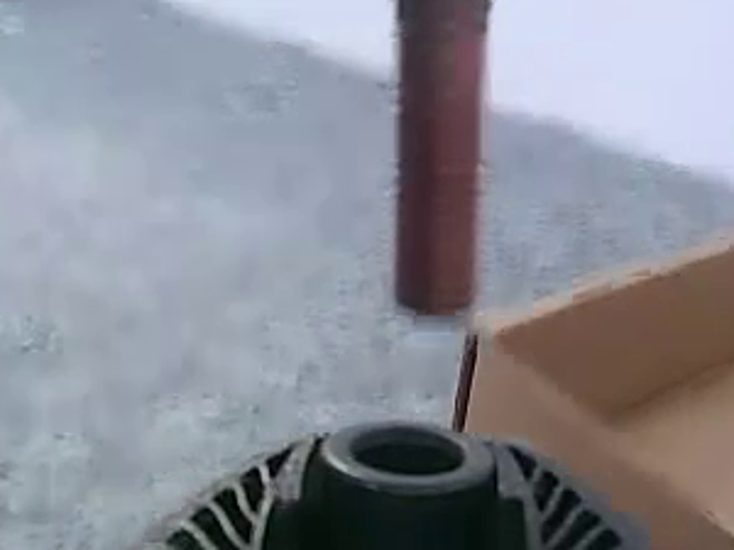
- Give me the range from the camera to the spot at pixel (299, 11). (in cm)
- about 60.1 cm
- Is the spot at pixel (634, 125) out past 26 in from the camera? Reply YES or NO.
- NO
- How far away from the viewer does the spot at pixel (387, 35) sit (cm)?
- about 56.4 cm
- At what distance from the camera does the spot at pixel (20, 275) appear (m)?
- about 0.359 m
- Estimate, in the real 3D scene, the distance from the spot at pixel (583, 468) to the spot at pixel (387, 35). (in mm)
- about 374 mm
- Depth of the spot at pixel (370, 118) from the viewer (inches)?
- about 20.0 in
